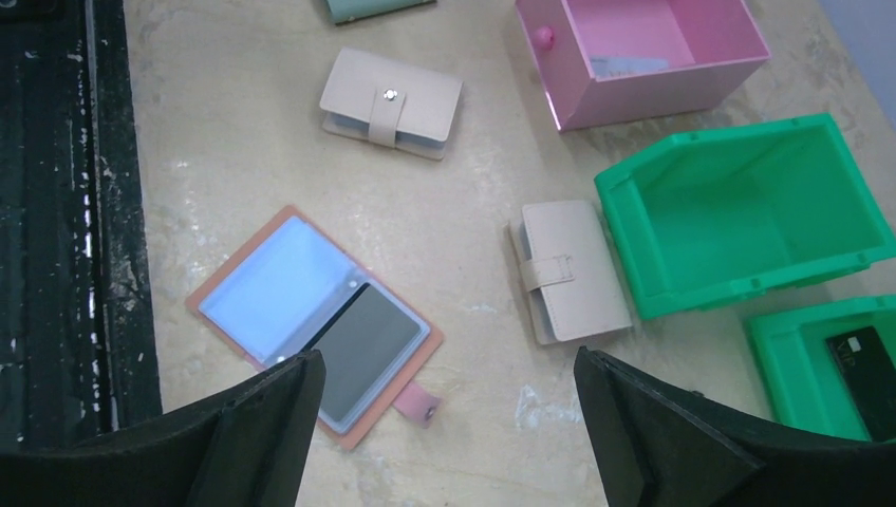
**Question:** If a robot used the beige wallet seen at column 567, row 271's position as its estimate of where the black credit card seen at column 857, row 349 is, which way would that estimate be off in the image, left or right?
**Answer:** Left

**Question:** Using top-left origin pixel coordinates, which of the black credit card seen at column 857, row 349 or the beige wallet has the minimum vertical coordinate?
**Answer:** The beige wallet

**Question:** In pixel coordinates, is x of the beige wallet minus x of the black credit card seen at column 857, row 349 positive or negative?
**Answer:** Negative

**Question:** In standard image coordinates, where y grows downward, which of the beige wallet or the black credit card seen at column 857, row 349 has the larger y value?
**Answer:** The black credit card

